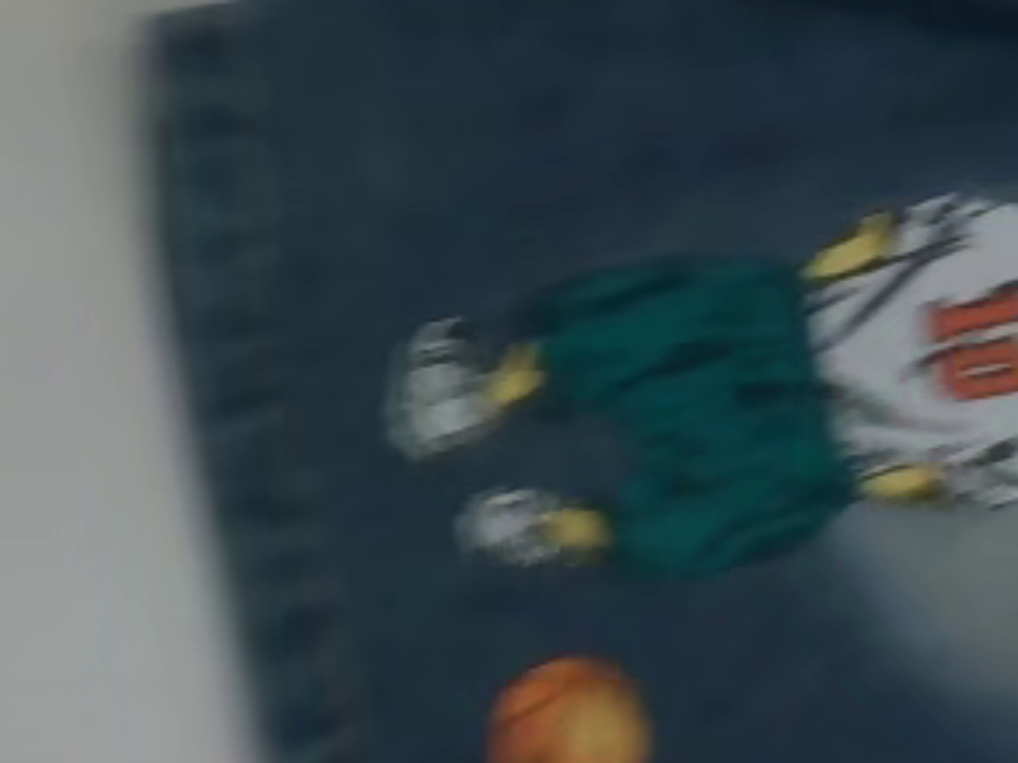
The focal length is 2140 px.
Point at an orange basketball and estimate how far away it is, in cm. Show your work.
Pixel: (564, 733)
Edge pixels: (488, 738), (652, 738)
Size in the image = 652 - 488 = 164 px
Physical size ≈ 2.8 cm
Depth = focal length × physical size / size in the image = 2140 × 2.8 / 164 = 36.5 cm
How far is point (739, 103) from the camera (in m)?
0.40
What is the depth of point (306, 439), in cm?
37.4
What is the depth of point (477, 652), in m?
0.37
